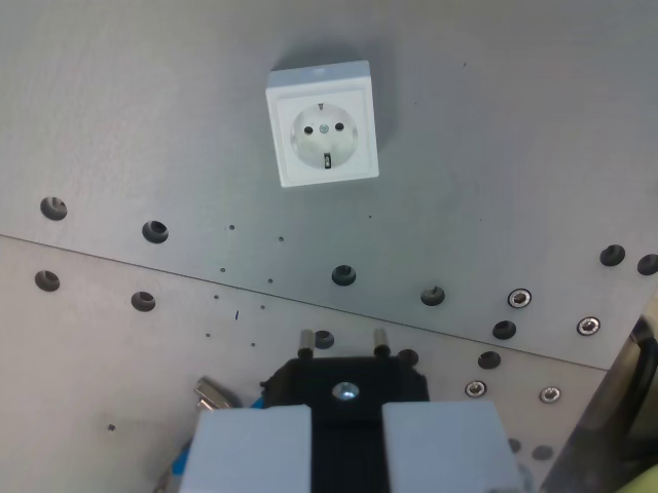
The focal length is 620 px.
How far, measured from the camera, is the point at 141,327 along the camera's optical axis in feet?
1.59

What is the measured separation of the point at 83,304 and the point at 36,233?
64mm

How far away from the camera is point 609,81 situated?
0.40m

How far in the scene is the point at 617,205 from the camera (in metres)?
0.44

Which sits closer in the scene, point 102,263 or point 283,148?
point 283,148

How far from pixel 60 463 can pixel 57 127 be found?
0.31 m

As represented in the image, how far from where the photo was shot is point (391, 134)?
41.5 centimetres

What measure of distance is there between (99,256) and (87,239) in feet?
0.05

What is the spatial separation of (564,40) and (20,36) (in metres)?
0.34

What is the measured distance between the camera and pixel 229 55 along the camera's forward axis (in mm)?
391

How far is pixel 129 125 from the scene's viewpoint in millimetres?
412

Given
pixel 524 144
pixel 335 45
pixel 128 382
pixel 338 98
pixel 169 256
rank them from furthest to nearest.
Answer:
1. pixel 128 382
2. pixel 169 256
3. pixel 524 144
4. pixel 335 45
5. pixel 338 98

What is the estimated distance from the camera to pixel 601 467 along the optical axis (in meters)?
1.68

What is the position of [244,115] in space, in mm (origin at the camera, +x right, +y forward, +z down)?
(-58, 408, -89)

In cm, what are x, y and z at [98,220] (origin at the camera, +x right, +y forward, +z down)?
(-16.6, 44.3, -2.2)

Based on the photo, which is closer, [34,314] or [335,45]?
[335,45]

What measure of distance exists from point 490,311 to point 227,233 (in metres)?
0.21

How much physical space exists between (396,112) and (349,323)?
168mm

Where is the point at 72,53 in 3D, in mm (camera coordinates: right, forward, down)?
(-162, 391, -123)

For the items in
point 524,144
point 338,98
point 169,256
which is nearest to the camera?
point 338,98

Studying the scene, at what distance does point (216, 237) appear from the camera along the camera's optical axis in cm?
44.9

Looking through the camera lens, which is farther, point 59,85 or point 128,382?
point 128,382

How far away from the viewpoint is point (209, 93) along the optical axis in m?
0.40
